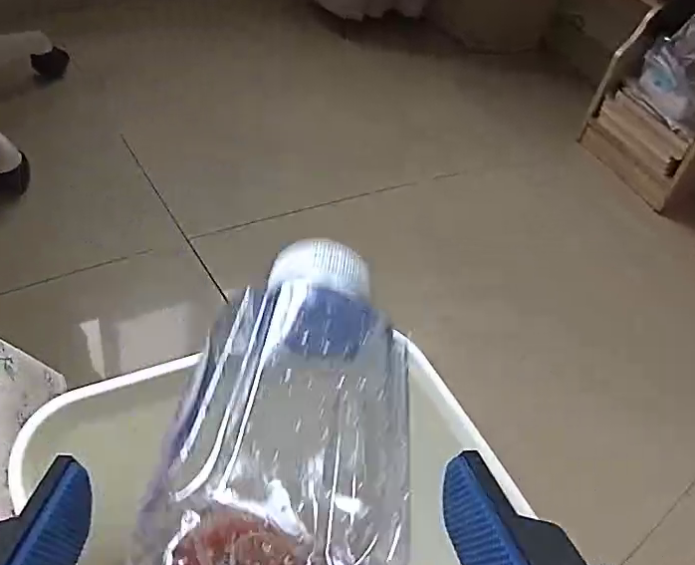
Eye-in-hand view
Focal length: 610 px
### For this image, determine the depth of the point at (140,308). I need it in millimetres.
Depth: 642 millimetres.

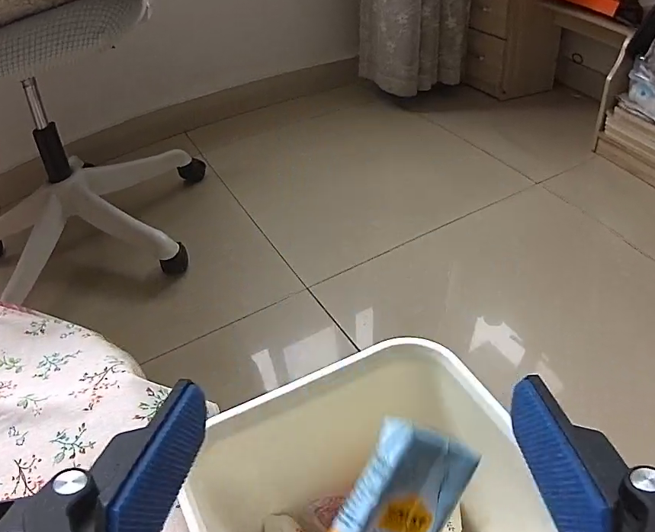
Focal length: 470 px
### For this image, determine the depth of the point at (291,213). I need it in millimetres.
Depth: 942 millimetres.

